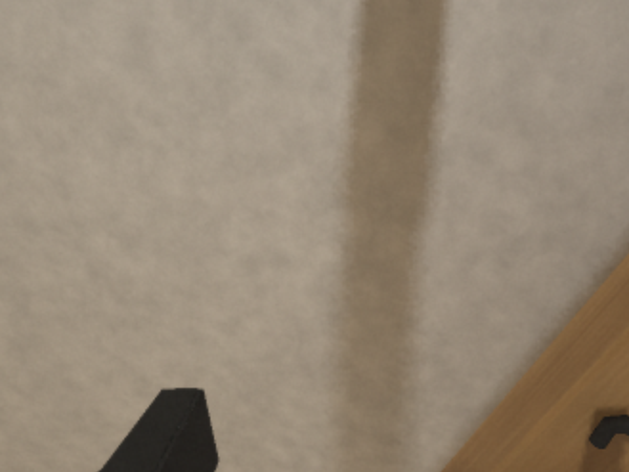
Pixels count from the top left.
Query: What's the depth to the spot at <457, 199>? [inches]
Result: 38.9in
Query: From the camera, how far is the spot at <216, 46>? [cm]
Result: 96.8cm
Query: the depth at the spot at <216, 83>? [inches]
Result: 39.3in
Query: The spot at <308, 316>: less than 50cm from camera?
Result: No
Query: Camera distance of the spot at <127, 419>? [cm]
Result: 150.9cm
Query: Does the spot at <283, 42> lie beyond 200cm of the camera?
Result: No
